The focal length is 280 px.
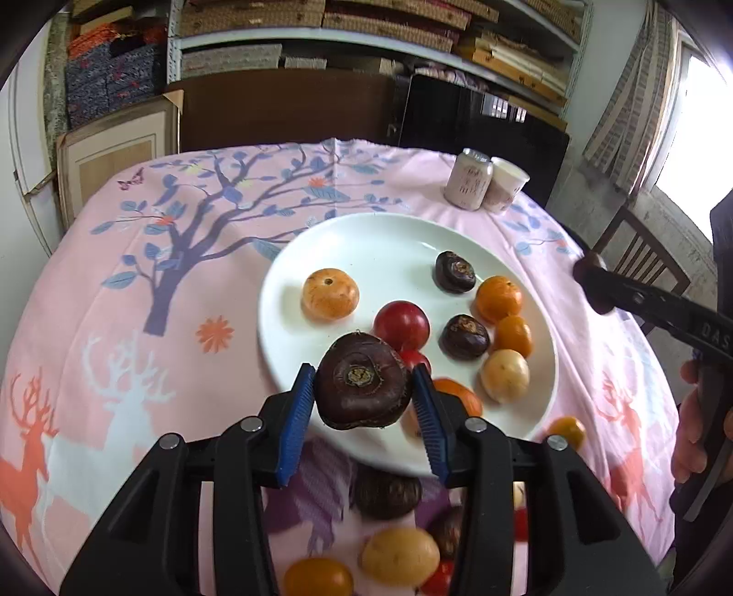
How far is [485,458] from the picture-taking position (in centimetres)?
6.1

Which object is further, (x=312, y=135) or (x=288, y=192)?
(x=312, y=135)

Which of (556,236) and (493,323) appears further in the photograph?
(556,236)

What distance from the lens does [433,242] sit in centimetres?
30.4

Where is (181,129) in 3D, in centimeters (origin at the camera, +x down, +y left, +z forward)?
(-65.1, 68.4, 75.4)

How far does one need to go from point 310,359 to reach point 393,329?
6.3cm

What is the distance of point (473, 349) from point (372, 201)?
259 millimetres

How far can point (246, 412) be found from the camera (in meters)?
0.172

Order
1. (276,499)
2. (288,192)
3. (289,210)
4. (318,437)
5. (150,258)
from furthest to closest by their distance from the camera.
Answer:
(288,192) > (289,210) > (150,258) > (318,437) > (276,499)

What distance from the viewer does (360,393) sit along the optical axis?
0.348 feet

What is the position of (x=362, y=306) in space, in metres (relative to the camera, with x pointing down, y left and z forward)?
(0.004, 0.000, 0.243)

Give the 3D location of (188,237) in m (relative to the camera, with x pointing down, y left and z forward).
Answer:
(-0.075, 0.201, 0.274)

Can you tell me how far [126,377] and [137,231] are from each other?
8.34 inches

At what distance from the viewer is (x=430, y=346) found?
0.751 ft

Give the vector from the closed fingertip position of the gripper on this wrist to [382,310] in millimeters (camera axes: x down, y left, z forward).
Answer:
(-29, -15, 73)

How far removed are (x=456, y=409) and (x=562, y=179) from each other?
5.857 ft

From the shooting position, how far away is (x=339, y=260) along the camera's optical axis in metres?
0.268

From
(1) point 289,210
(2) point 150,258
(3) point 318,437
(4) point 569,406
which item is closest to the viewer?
(3) point 318,437

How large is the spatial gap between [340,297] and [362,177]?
295mm

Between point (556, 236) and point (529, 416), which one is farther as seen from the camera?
point (556, 236)

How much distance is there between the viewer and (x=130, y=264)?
0.232m

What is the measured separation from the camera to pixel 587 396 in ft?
0.696

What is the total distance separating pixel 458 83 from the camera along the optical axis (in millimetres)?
903

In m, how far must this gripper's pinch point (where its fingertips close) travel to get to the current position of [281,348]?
0.072

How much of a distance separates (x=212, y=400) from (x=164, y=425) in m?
0.044

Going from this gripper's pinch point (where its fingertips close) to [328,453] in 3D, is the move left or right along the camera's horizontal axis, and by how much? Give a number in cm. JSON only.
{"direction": "left", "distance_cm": 2.2}

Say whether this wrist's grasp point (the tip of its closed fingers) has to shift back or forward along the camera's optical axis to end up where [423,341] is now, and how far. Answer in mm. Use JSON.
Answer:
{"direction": "forward", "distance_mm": 68}
